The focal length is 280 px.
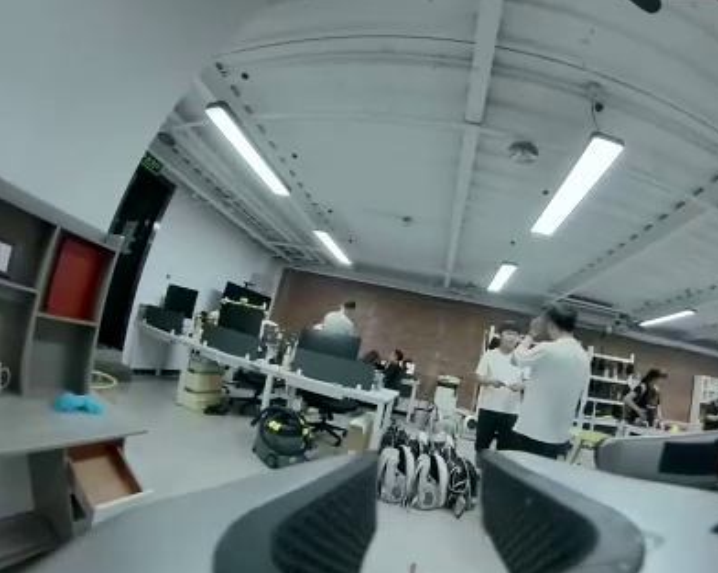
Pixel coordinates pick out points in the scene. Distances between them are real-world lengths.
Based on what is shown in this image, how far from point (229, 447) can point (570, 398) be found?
2850mm

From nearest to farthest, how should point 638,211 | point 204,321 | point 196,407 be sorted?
point 638,211
point 196,407
point 204,321

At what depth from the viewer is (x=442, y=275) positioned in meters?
4.879

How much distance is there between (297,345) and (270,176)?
65.63 inches

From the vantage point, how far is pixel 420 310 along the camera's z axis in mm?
5097

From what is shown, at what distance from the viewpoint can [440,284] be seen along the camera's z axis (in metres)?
4.971

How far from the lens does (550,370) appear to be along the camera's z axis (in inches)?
54.29

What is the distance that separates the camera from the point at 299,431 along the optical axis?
7.501ft

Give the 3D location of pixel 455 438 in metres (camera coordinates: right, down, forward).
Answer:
(1.348, 2.284, 3.561)

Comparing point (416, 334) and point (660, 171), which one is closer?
point (660, 171)

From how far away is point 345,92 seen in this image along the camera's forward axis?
6.549 ft

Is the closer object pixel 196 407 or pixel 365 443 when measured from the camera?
pixel 365 443

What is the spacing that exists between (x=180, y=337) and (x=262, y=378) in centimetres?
115.2

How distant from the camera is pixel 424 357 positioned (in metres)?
4.864

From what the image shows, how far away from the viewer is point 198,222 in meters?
4.424

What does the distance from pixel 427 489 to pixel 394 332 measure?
11.398 feet

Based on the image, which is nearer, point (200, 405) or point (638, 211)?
point (638, 211)

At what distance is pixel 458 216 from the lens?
9.316 feet

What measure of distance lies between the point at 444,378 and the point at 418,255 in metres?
2.270

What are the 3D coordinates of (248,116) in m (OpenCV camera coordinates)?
(-1.110, -1.606, 2.492)

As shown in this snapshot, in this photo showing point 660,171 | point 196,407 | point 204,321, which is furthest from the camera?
point 204,321

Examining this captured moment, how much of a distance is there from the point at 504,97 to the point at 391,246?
3291 mm

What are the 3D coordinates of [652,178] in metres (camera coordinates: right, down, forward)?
(2.263, -0.986, 1.372)
